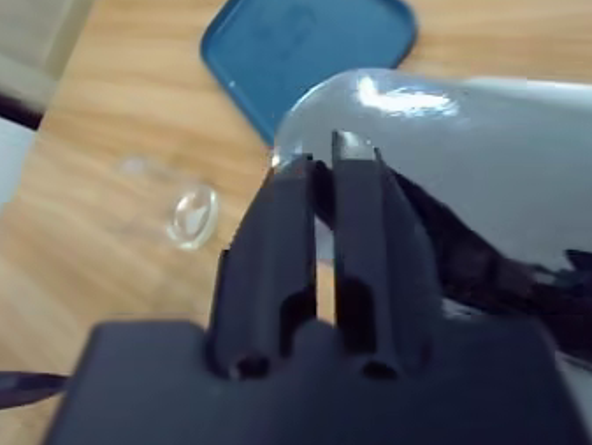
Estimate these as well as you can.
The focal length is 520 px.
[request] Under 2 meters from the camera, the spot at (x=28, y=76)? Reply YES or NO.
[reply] YES
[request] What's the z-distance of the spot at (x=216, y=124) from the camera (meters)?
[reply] 0.519 meters
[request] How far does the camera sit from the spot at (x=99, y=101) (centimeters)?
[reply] 66.2 centimeters
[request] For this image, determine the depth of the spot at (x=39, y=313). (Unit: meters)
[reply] 0.618 meters
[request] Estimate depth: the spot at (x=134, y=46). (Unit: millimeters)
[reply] 647 millimeters
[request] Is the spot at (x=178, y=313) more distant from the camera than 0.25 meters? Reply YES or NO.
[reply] YES
